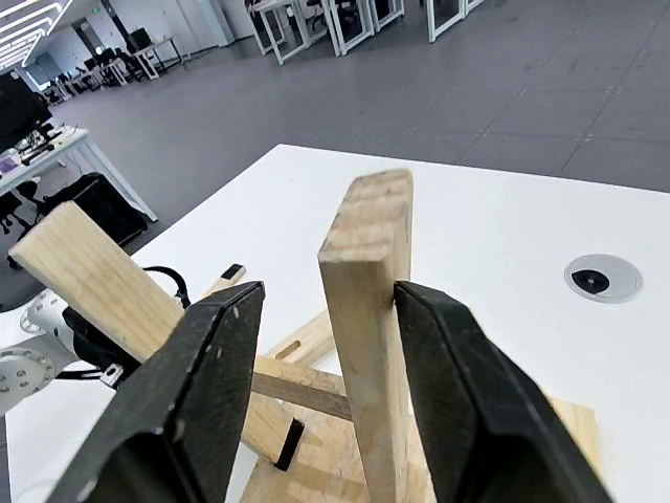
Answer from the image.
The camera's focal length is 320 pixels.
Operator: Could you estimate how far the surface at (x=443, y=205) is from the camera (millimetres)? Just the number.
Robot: 425
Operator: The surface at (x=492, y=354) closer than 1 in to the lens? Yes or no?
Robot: No
